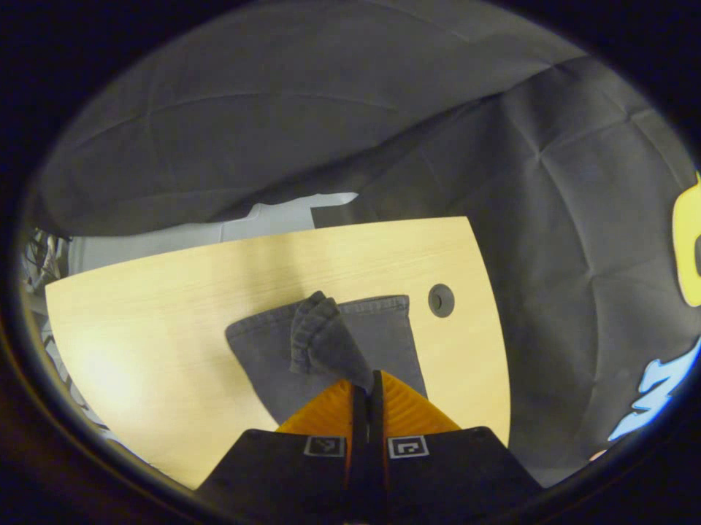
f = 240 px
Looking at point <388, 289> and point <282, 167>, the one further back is point <282, 167>.
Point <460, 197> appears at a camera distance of 661 mm.
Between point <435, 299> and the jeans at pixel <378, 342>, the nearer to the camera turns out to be the jeans at pixel <378, 342>.
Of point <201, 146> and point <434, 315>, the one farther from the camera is point <201, 146>.
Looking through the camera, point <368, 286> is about 301 mm away.
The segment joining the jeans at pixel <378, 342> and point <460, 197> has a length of 605 mm.
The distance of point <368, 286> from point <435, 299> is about 116 mm.
